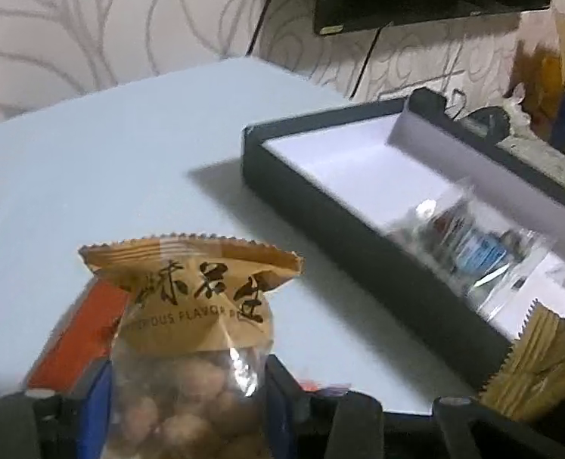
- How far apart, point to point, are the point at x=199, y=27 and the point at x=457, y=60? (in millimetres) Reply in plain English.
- It's about 698 millimetres.
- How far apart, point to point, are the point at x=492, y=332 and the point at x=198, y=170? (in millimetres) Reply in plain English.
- It's about 234 millimetres.
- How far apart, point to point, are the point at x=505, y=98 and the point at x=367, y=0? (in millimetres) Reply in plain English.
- It's about 803 millimetres.
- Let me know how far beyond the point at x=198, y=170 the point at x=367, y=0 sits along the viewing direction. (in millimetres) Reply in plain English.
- Something like 357 millimetres.
